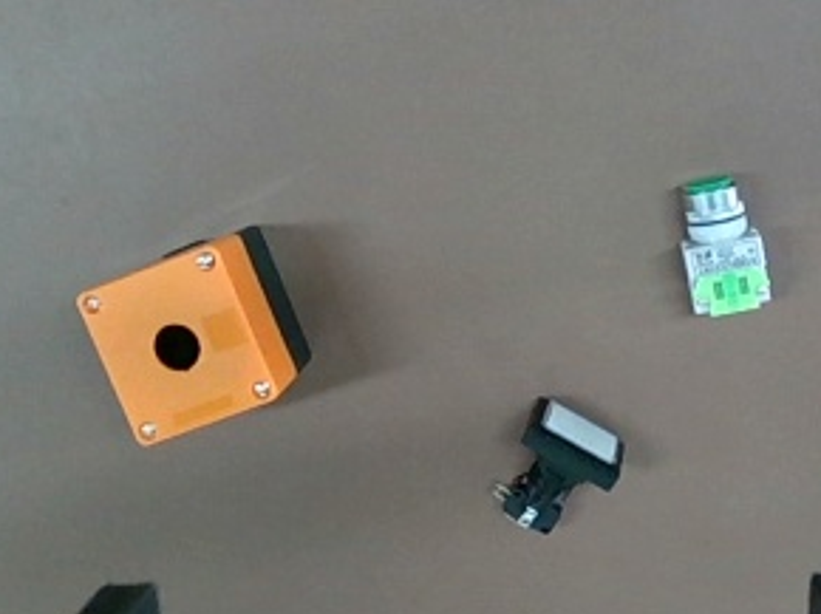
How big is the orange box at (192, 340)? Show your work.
Actual size ≈ 8.7 cm
Edge pixels: (109, 375), (287, 301)
Size in pixels = √((287 - 109)² + (375 - 301)²) = 193 px
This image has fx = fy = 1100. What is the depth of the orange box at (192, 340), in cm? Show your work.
Depth = focal length × actual size / size in pixels = 1100 × 8.7 / 193 = 49.6 cm
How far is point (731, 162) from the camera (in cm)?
54.2
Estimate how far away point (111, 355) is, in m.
0.499
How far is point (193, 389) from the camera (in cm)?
50.0
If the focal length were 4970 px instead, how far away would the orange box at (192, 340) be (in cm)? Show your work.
Depth = focal length × actual size / size in pixels = 4970 × 8.7 / 193 = 224.0 cm
